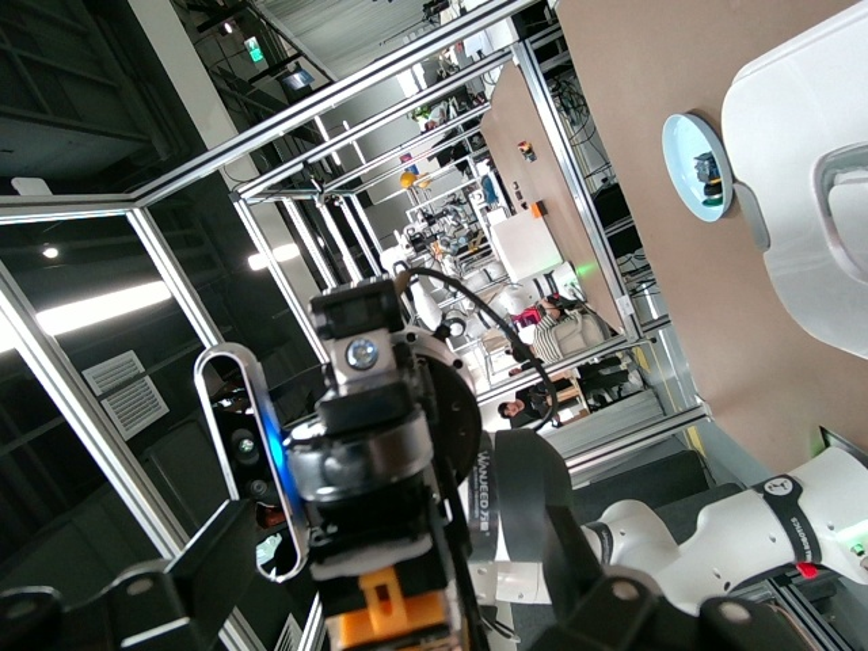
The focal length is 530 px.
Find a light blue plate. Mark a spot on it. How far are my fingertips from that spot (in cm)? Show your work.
Where the fingertips would meet: at (402, 518), depth ≈ 16.4 cm
Light blue plate: at (688, 136), depth ≈ 79.3 cm
Ahead = object depth - fingertip depth = 79.3 - 16.4 = 62.9 cm
Right of the fingertips ≈ 39.3 cm
Down from the fingertips ≈ -35.1 cm
Total distance = √(ahead² + right² + down²) = √(62.9² + 39.3² + (-35.1)²) = 82.1 cm
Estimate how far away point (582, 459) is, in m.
1.496
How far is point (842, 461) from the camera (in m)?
0.756
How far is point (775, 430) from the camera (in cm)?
101.5
